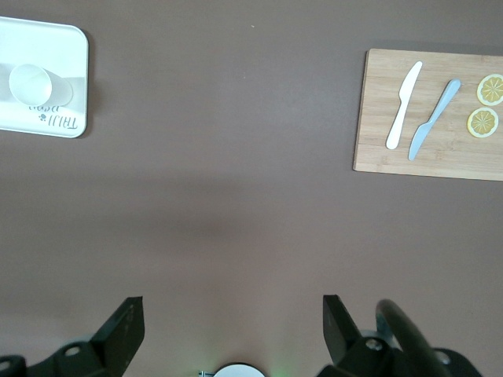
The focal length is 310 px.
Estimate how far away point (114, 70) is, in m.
0.619
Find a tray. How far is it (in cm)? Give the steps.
Pixel: (56, 47)
Edges: (41, 134), (44, 22)
Span in the image = sqrt((44 - 41)**2 + (134 - 22)**2) = 112 px
Actual span ~ 22.2 cm
Depth = focal length * actual span / span in the image = 310 * 22.2 / 112 = 61.4 cm
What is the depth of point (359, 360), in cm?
9.6
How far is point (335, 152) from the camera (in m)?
0.632
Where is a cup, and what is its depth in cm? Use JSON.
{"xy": [35, 86], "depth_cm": 59.1}
